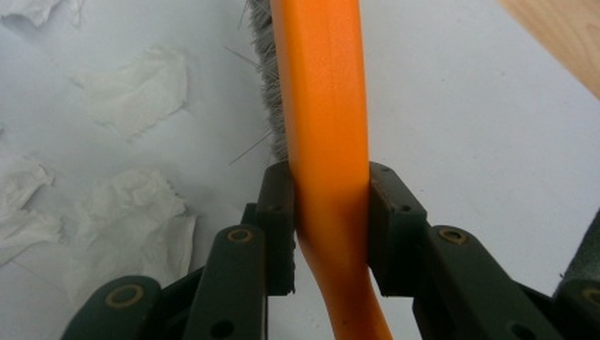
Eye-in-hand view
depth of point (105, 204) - 15 cm.
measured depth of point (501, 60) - 21 cm.
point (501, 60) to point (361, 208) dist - 19 cm.
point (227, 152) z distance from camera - 17 cm.
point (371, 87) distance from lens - 19 cm.
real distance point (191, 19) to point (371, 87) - 11 cm.
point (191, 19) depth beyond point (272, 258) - 9 cm.
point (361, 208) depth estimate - 9 cm.
